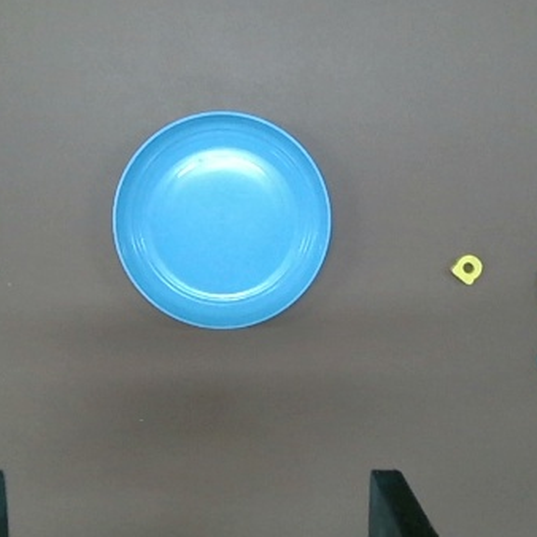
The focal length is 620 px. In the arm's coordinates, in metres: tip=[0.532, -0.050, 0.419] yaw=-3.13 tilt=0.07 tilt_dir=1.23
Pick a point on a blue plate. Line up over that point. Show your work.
Blue plate: pixel (221, 221)
Where the gripper would land: (228, 249)
Error right in the image ≈ -0.007 m
Error up in the image ≈ 0.027 m
Image right, in the arm's axes = (cos(yaw), sin(yaw)) = (cos(-3.13), sin(-3.13)) = (-1.000, -0.012)
Image up, in the arm's axes = (-sin(yaw), cos(yaw)) = (0.012, -1.000)
Move = error right × image right + error up × image up = -0.007 × (-1.000, -0.012) + 0.027 × (0.012, -1.000) = (0.007, -0.027) m
Goal = tip + move = (0.532, -0.050) + (0.007, -0.027) = (0.539, -0.077) m
Length of the move = √(0.007² + (-0.027)²) = 0.028 m
Lined up before moving (within 0.02 m)? 0.028 ≥ 0.02, so no
